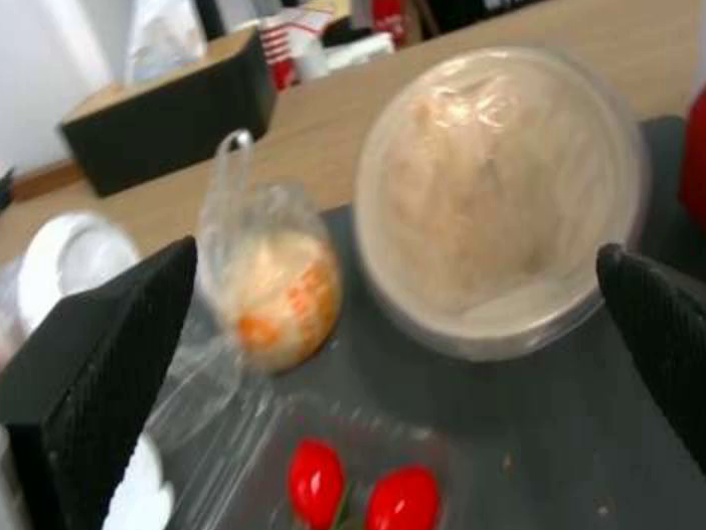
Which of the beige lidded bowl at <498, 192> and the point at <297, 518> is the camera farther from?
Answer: The beige lidded bowl at <498, 192> sits farther back.
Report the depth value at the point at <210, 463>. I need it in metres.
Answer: The depth is 0.258 m.
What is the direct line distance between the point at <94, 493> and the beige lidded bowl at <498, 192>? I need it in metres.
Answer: Close to 0.280 m.
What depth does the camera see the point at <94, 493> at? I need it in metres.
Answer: Close to 0.080 m.
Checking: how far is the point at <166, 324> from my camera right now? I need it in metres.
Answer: Approximately 0.104 m.
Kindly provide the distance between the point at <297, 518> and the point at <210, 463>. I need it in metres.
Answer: The distance is about 0.056 m.
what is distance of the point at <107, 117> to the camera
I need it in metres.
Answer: The camera is 0.524 m from the point at <107, 117>.
